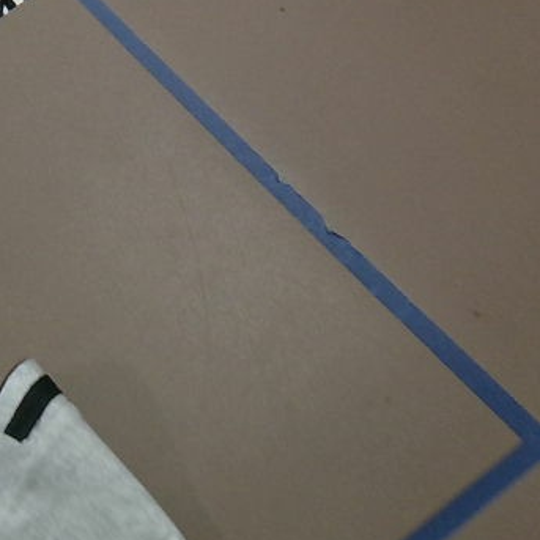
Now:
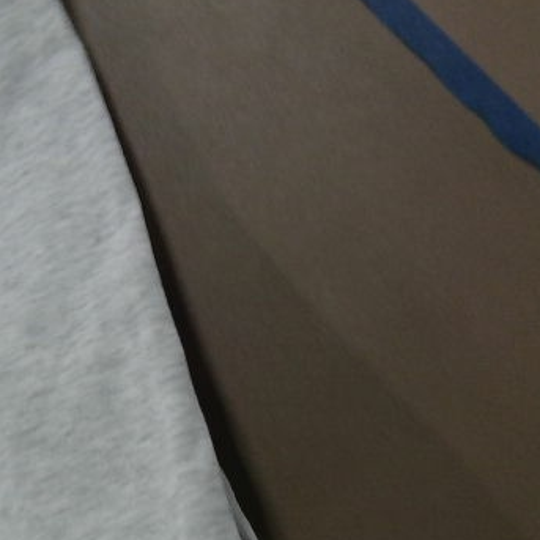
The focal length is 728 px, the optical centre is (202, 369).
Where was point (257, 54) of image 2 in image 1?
out of view
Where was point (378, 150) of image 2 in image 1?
out of view
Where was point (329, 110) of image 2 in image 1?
out of view
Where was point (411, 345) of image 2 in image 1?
out of view
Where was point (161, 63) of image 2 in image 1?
out of view
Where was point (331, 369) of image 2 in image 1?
out of view
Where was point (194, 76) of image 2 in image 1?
out of view
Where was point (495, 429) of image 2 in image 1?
out of view
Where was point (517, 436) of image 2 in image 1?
out of view
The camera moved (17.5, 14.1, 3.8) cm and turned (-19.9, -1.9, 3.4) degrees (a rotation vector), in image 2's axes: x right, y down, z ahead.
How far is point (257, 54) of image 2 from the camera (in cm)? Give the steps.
In image 1: out of view, so can't triangulate
Estimated depth ≈ 21.8 cm
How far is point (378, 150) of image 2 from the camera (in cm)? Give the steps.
In image 1: out of view, so can't triangulate
Estimated depth ≈ 20.7 cm
